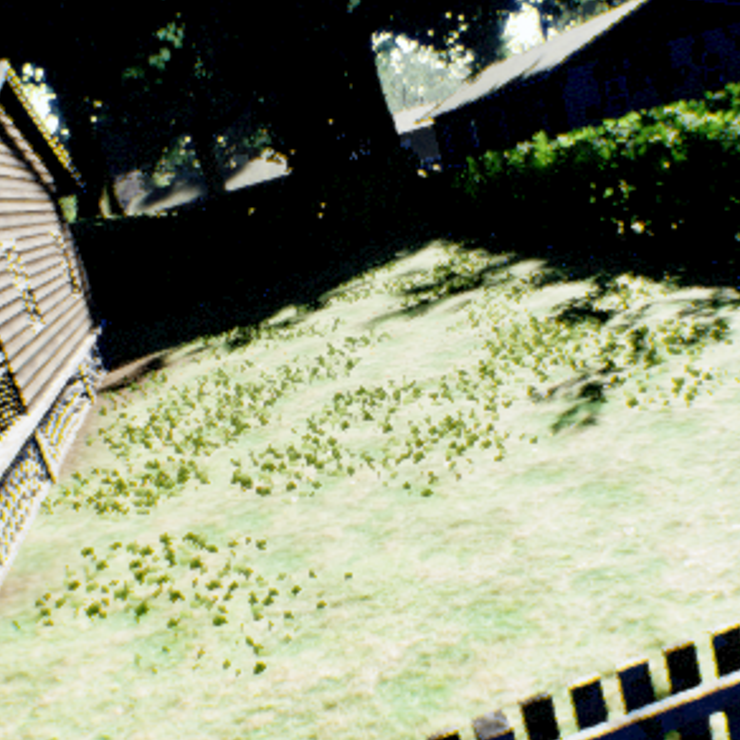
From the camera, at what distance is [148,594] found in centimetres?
754

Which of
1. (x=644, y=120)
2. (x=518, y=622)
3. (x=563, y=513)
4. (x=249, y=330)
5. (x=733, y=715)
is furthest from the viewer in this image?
(x=249, y=330)

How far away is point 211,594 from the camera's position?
722cm

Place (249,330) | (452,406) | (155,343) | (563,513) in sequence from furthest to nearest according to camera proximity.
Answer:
(155,343) → (249,330) → (452,406) → (563,513)

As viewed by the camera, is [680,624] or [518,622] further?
[518,622]

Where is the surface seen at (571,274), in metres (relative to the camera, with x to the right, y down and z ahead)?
(3.93, -1.85, 16.13)

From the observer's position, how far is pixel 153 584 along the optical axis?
304 inches

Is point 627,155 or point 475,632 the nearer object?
point 475,632

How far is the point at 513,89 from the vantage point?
130 ft

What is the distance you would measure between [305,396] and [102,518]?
399 cm

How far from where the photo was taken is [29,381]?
39.6 feet

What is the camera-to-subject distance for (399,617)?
6.11 m

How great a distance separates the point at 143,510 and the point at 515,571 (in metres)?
5.11

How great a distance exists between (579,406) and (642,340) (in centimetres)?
227

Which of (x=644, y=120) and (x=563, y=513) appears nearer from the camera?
(x=563, y=513)

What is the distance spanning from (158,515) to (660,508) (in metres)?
5.62

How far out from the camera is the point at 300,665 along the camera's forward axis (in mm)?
5831

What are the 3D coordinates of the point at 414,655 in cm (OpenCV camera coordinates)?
(29, 198, 561)

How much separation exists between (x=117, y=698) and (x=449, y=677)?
256 centimetres

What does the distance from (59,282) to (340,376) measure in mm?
7271

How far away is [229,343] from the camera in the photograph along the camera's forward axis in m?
18.3

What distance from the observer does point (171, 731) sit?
5473mm

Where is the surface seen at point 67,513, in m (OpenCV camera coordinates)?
(-3.95, 1.87, 10.38)
